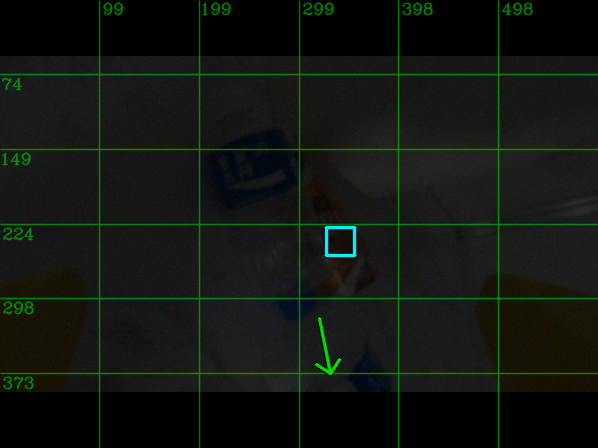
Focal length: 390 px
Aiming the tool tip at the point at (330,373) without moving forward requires 4 cm to the right and 20 cm down.
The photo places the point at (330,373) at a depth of 29 cm.
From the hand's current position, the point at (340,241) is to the right.
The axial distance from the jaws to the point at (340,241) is 19 cm.
